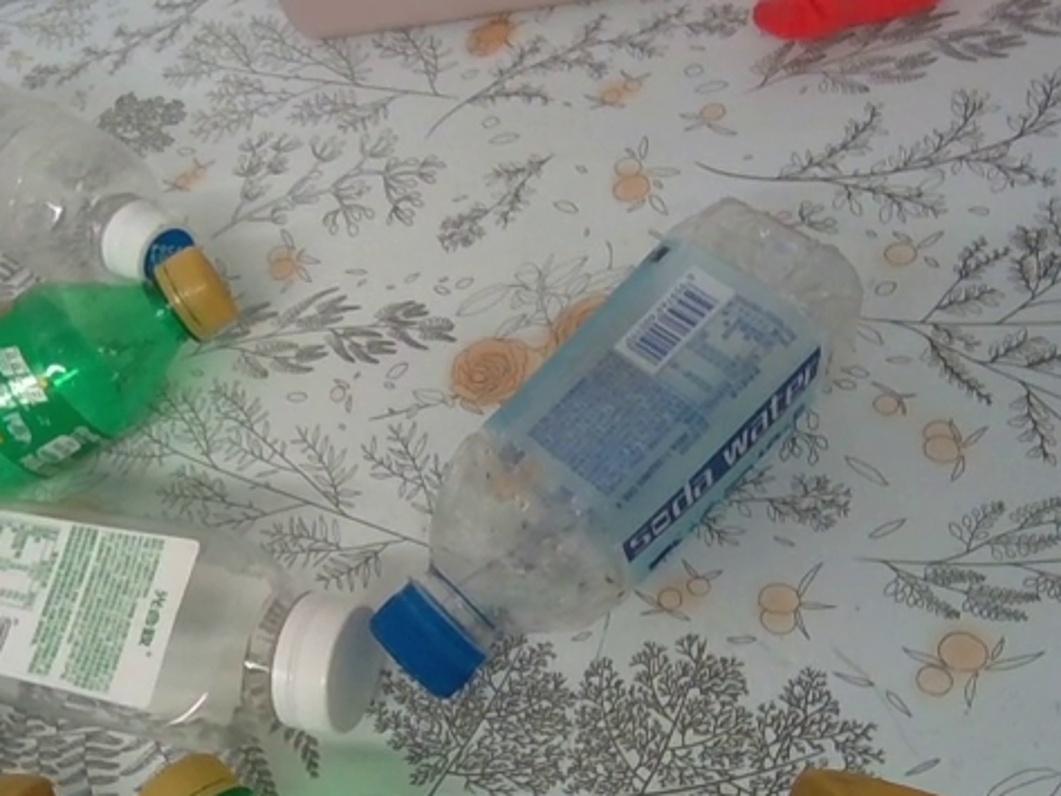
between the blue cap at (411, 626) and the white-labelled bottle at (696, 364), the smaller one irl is the blue cap.
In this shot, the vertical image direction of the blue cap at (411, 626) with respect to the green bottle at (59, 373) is down.
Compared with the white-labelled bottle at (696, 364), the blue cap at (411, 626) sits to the left in the photo.
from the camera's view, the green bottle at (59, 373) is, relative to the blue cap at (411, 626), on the left.
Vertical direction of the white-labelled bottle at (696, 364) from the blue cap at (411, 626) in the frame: up
